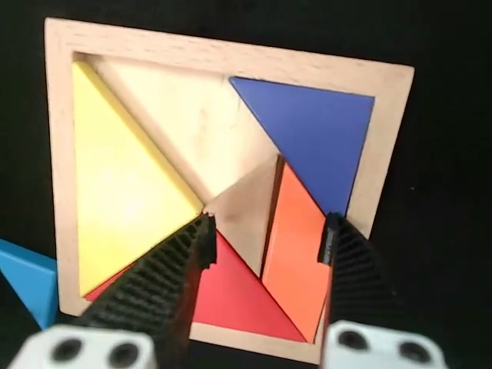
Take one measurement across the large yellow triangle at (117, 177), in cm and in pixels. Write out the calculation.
Real span: about 4.1 cm
Endpoints: (76, 179), (179, 176)
Apparent span = sqrt((179 - 76)^2 + (179 - 176)^2) = 103 px
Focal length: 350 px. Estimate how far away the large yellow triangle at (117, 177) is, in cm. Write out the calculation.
Depth = focal length * real span / apparent span = 350 * 4.1 / 103 = 13.9 cm
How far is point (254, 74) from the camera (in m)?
0.117
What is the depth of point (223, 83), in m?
0.123
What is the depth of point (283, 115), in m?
0.117
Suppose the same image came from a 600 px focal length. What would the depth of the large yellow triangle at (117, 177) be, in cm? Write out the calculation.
Depth = focal length * real span / apparent span = 600 * 4.1 / 103 = 23.9 cm
